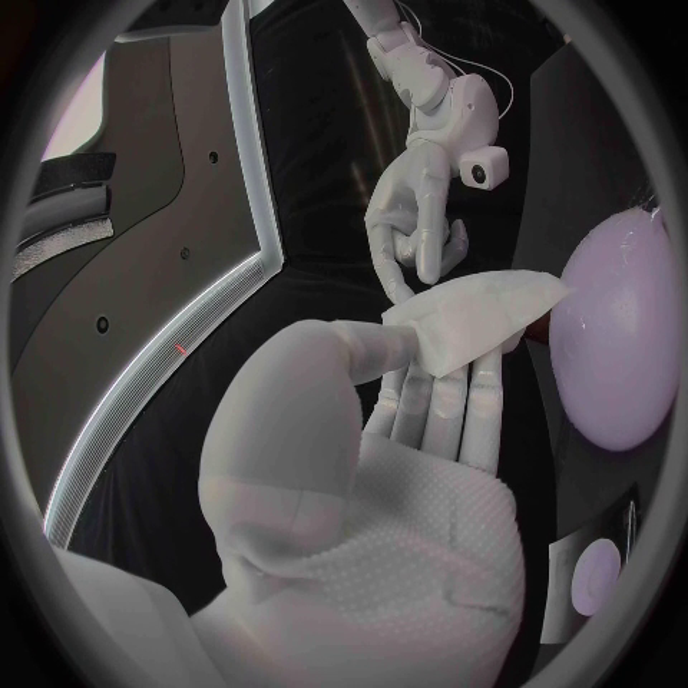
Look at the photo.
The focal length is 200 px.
**Quick one: depth of the surface at (307, 131) in m?**
~0.931 m

**What is the distance between the camera and the surface at (323, 224) in m?**
~1.250 m

**what depth is the surface at (214, 334) at
In m, please.**
~1.193 m

